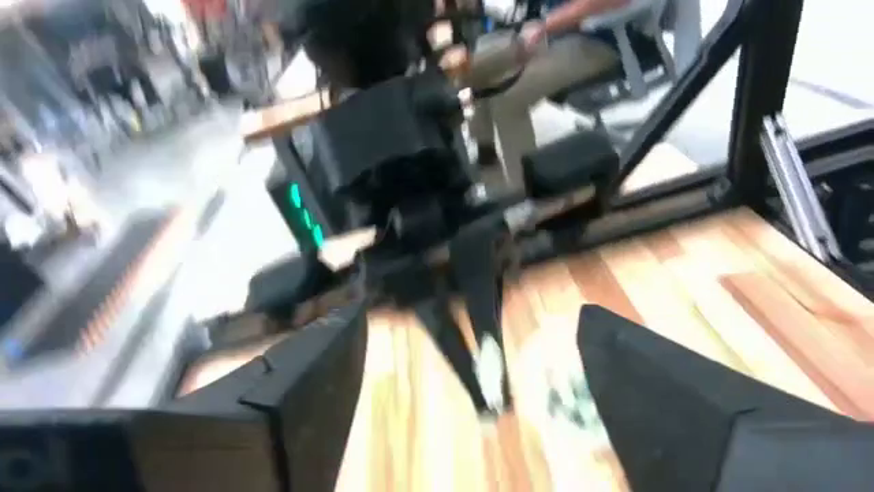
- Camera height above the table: 37.4 centimetres
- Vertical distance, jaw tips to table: 29.3 centimetres
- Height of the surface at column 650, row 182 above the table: 2.0 centimetres
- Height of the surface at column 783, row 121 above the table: 10.6 centimetres
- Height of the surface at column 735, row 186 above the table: 3.4 centimetres
